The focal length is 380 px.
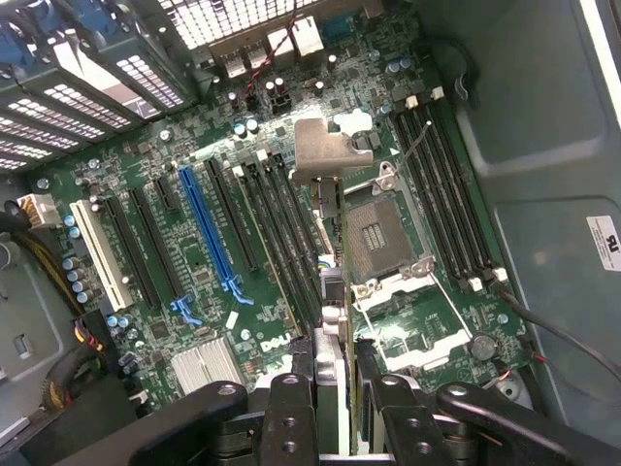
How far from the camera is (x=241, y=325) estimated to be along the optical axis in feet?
0.979

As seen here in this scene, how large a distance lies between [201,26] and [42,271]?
206 millimetres

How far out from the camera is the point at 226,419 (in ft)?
0.329

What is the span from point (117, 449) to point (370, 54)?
0.959ft

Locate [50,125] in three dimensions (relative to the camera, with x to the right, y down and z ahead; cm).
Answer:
(-15.9, -6.9, 23.3)

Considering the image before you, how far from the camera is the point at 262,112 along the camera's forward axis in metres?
0.290

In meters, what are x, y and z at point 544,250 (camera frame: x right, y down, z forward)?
(0.154, 0.009, 0.248)

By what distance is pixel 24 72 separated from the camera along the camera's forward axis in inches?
7.08

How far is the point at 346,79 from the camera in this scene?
290 mm

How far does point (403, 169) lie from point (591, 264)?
5.39 inches

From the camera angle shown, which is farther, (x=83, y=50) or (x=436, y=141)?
(x=436, y=141)

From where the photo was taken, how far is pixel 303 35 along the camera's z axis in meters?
0.259

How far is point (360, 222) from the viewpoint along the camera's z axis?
0.294 meters

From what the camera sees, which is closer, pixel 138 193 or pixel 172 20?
pixel 172 20

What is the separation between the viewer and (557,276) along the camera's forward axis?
0.806 feet

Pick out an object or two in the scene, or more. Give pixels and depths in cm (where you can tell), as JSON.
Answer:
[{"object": "processor socket", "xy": [374, 234], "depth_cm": 29.5}, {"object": "gpu", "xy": [330, 321]}, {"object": "motherboard", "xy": [156, 244], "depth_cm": 28.8}]

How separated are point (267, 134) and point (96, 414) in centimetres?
22.3

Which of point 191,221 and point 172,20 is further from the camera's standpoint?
point 191,221
